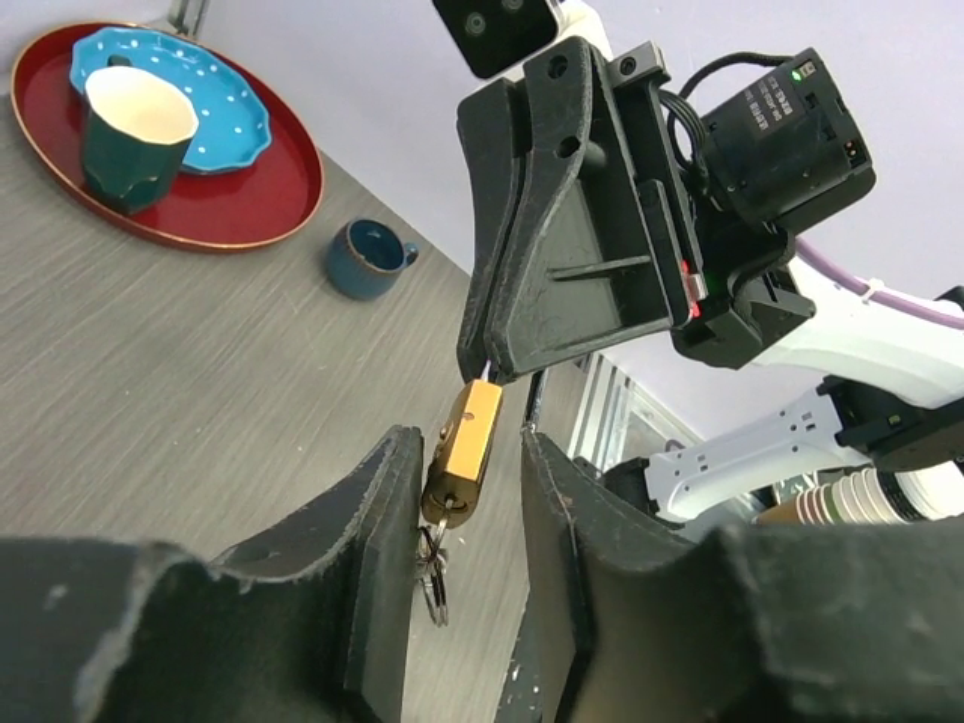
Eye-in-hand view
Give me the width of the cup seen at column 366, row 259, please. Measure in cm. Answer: 7.9 centimetres, roughly.
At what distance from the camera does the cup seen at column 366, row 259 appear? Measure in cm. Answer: I'd say 70.0 centimetres.
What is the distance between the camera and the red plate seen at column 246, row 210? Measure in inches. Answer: Estimated at 25.8 inches.
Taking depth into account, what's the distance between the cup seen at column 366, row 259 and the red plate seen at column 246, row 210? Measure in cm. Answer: About 14.2 centimetres apart.
